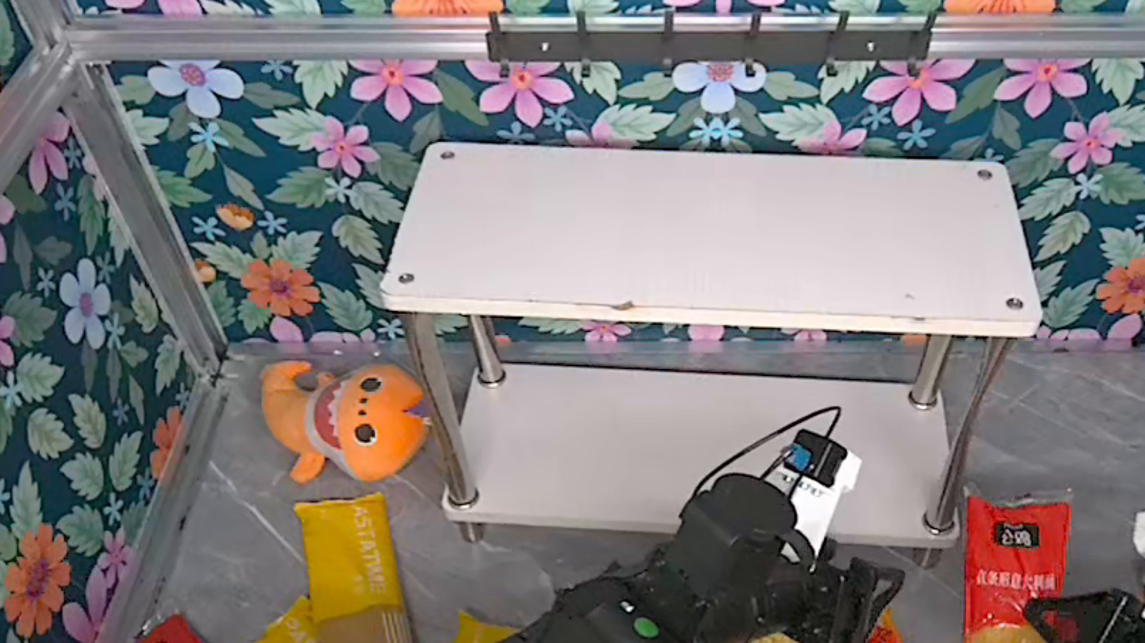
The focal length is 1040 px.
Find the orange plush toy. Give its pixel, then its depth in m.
(371, 420), 1.058 m
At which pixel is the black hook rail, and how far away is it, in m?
(574, 46), 0.937 m
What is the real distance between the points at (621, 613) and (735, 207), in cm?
38.9
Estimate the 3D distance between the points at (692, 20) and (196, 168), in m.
0.54
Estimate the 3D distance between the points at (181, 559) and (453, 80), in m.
0.56
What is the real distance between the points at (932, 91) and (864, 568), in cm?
54.1
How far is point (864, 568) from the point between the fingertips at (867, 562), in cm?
9.1
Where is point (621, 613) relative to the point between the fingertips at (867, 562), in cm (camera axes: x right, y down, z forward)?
-18.5, 1.0, -18.1
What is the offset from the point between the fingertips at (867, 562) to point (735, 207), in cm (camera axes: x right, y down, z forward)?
-9.9, -28.8, 5.2
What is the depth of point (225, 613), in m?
1.01
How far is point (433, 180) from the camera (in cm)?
90.6
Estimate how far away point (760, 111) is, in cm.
103.7
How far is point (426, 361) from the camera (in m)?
0.86
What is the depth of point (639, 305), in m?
0.78
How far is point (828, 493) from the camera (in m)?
0.72
